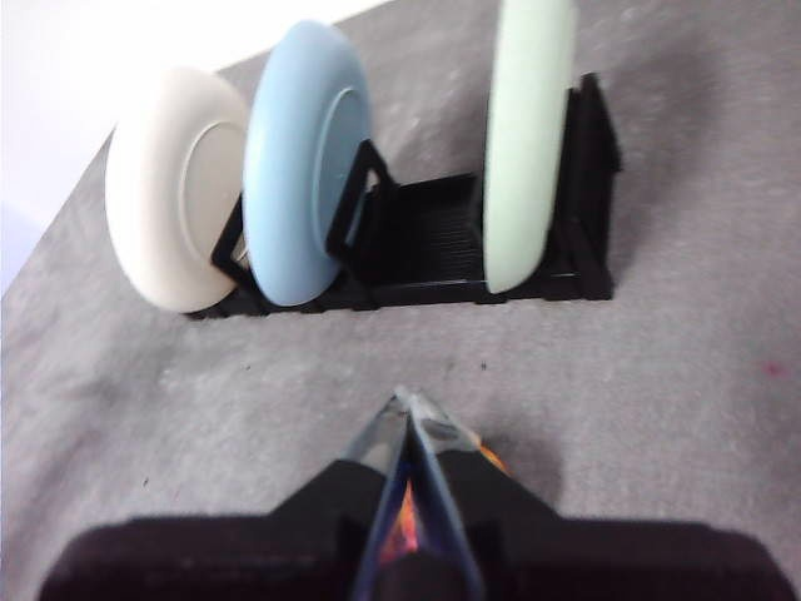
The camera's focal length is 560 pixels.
- planar fingertip move to the light blue plate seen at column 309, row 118: left: 5.8cm and up: 5.1cm
- the light blue plate approach depth from the fingertips: 23.0cm
